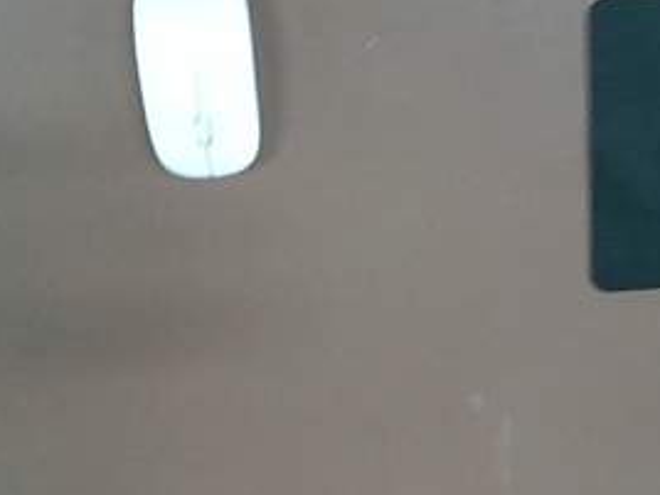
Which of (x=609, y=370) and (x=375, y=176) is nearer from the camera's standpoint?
(x=375, y=176)

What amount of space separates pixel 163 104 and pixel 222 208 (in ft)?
0.213

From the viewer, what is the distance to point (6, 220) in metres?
0.529

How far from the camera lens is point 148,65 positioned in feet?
1.627

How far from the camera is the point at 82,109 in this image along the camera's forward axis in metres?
0.511

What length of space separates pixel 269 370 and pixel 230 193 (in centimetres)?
10.7

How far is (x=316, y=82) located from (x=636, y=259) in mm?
204

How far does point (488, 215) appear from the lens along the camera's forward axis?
20.70 inches

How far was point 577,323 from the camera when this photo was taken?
0.544 metres

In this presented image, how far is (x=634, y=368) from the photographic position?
21.74 inches

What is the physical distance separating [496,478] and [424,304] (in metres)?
0.121

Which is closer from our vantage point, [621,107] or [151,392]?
[621,107]

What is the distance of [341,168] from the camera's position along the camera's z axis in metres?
0.519

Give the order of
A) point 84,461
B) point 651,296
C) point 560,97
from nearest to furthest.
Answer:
point 560,97 → point 651,296 → point 84,461

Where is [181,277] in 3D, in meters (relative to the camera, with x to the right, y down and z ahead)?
(-0.083, 0.017, 0.538)

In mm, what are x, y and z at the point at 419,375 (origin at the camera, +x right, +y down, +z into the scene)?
(52, 74, 555)

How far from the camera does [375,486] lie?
0.577 m

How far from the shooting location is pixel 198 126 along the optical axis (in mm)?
505

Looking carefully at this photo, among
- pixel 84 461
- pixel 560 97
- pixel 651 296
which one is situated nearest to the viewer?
pixel 560 97

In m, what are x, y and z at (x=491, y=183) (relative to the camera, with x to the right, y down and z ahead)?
(0.088, -0.035, 0.520)

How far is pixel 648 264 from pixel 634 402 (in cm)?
8.6

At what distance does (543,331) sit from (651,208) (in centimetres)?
9.2

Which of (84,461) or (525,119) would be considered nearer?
(525,119)
